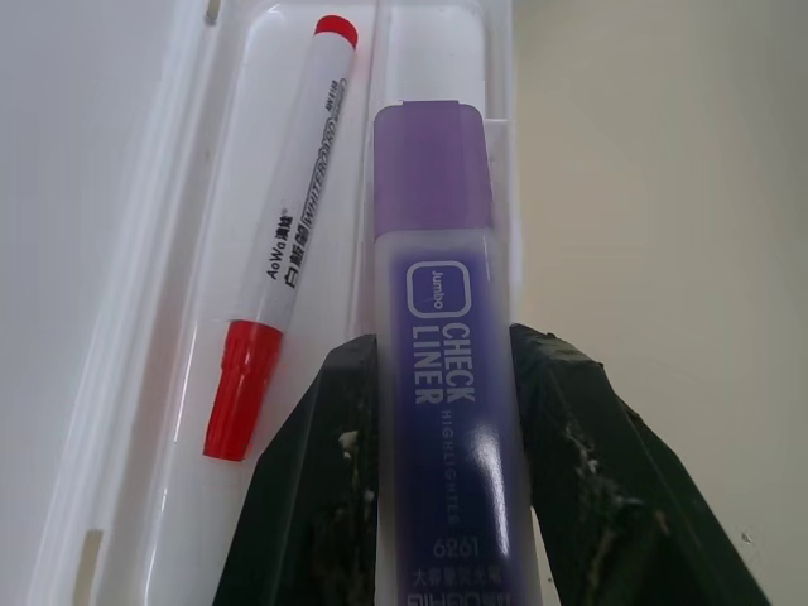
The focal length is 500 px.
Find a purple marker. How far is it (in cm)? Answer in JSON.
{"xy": [456, 501], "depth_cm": 7.5}
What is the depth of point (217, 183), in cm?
14.6
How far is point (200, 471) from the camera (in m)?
0.12
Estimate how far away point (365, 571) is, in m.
0.07
